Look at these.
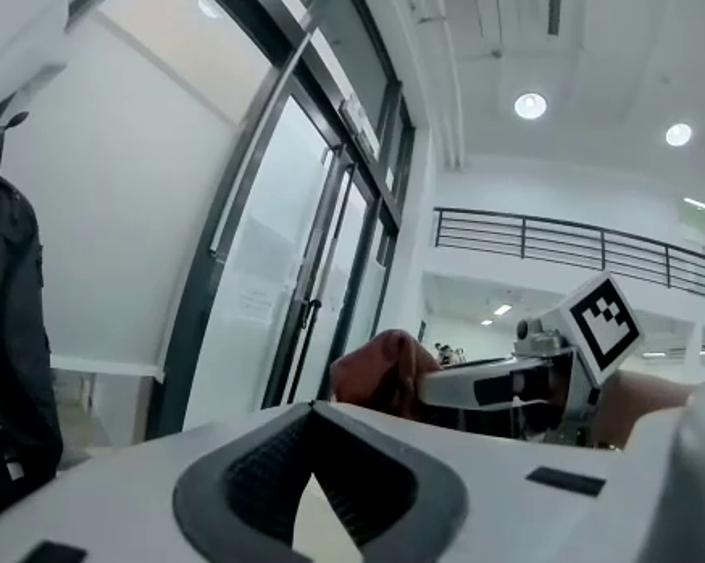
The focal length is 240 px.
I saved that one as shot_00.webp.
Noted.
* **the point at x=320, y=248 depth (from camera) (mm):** 1728
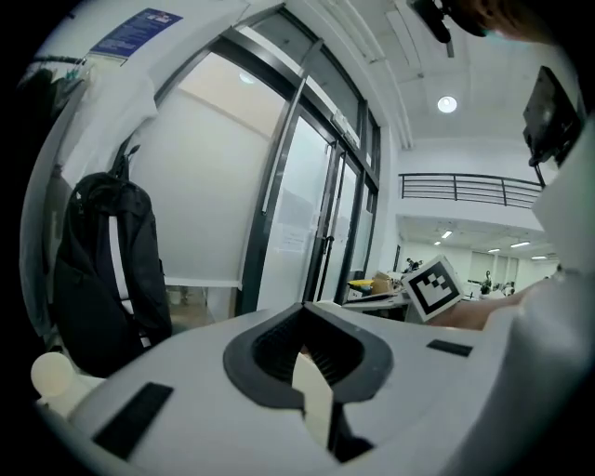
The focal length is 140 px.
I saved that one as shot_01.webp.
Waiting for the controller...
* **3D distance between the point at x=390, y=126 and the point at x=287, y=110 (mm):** 3596
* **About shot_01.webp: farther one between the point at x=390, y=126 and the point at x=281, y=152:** point at x=390, y=126
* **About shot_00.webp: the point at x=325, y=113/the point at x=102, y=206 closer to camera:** point at x=102, y=206
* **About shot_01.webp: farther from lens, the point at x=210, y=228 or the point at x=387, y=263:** point at x=387, y=263
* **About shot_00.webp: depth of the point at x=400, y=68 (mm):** 2762
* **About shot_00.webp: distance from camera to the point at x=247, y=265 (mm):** 1195
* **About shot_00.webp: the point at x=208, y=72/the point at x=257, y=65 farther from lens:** point at x=257, y=65
